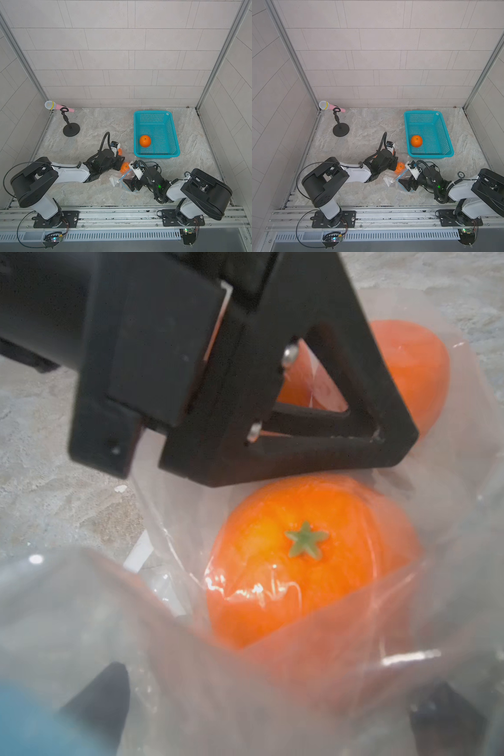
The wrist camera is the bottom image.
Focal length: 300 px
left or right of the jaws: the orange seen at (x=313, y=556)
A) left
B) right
B) right
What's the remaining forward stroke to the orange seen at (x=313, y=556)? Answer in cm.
1.8 centimetres
